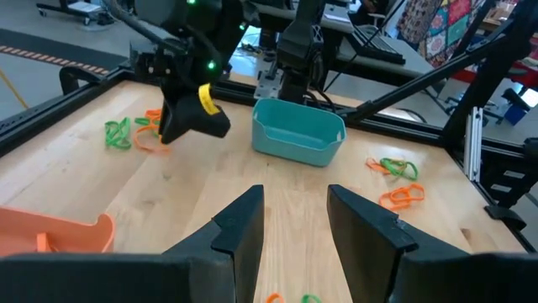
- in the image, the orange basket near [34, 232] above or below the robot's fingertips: Below.
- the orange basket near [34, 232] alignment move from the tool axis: Left 23 cm, down 10 cm.
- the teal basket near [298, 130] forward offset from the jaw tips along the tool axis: 40 cm.
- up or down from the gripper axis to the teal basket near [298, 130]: Down.
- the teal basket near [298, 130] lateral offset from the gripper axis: Right 4 cm.
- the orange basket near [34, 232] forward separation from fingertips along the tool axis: 11 cm.
